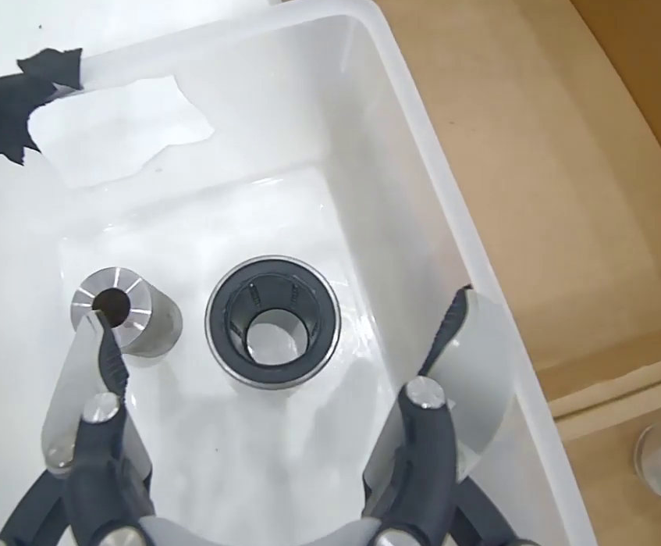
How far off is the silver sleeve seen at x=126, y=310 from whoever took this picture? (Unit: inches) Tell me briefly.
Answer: Its depth is about 5.9 inches.
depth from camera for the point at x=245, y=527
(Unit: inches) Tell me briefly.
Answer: It's 6.9 inches away.
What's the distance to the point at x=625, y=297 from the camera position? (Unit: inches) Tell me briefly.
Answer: It's about 8.8 inches away.
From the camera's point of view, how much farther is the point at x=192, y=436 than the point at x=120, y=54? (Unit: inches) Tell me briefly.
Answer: Something like 2.1 inches.
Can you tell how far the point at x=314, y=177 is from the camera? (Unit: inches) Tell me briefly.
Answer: About 9.0 inches from the camera.
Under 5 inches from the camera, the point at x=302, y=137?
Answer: No
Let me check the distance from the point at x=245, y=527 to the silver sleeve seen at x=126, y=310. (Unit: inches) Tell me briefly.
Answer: They're about 4.9 inches apart.
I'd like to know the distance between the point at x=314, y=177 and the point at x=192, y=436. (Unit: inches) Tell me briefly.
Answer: roughly 6.4 inches
